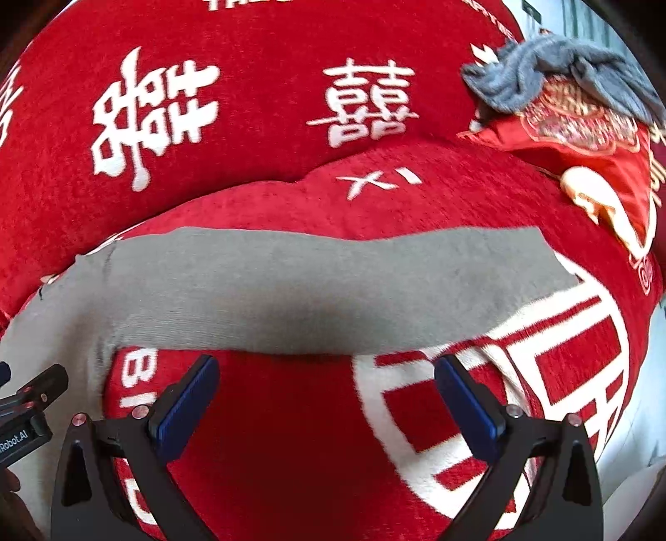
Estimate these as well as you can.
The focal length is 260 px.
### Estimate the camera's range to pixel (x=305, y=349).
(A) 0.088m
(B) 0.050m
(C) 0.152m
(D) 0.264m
C

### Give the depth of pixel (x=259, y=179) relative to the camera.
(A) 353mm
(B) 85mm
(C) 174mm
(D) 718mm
A

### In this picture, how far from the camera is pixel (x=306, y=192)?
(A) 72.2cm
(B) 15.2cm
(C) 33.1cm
C

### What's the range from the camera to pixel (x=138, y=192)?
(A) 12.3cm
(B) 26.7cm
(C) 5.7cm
B

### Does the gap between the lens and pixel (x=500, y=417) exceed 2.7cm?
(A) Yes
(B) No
A

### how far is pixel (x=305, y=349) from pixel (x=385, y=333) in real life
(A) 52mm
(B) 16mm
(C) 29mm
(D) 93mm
A

